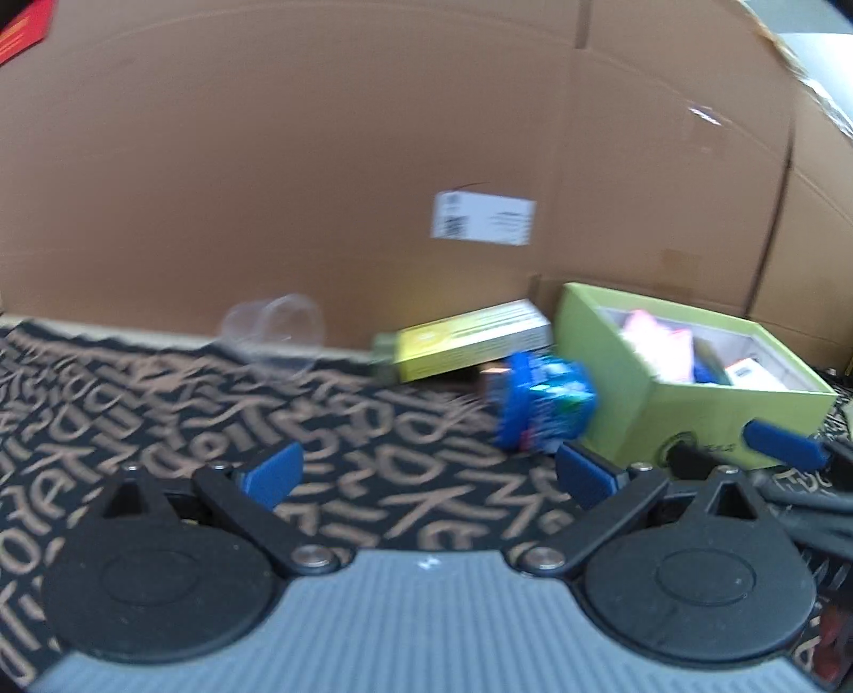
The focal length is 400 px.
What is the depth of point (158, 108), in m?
0.233
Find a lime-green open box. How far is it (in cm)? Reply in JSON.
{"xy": [693, 421], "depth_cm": 21.7}
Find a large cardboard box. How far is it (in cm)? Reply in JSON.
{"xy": [373, 160], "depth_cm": 28.6}
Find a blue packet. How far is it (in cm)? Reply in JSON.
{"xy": [544, 400], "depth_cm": 24.4}
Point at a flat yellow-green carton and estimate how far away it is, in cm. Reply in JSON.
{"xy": [469, 341], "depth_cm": 30.7}
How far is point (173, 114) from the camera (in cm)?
23.9
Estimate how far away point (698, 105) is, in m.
0.271
